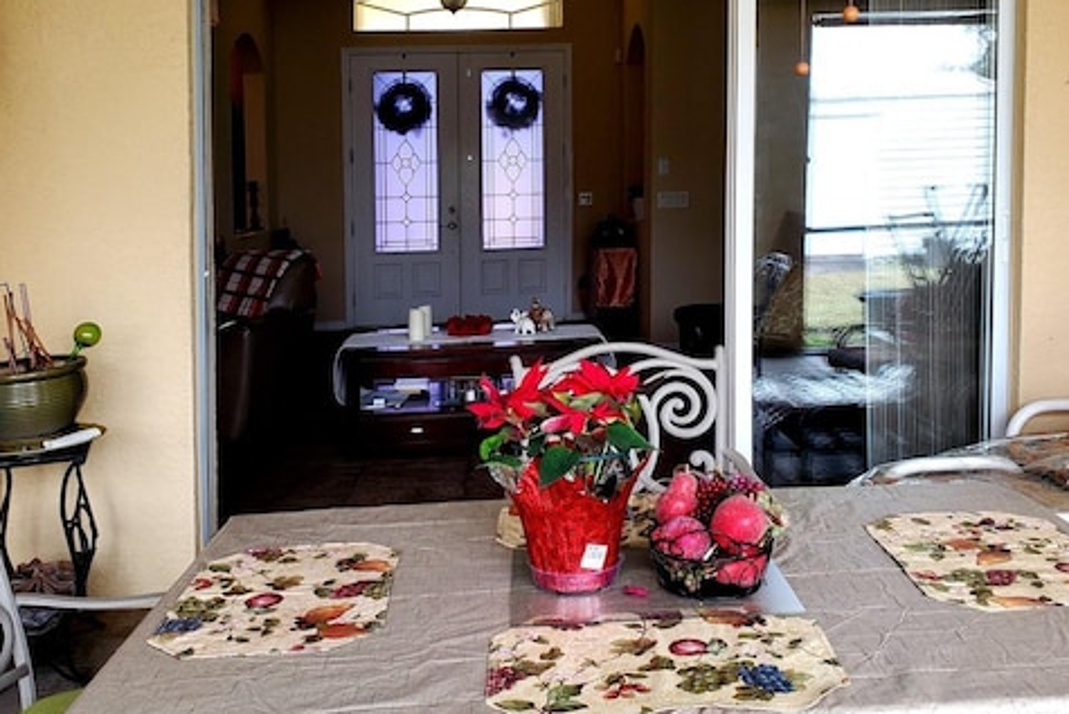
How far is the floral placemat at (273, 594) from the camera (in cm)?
181.8
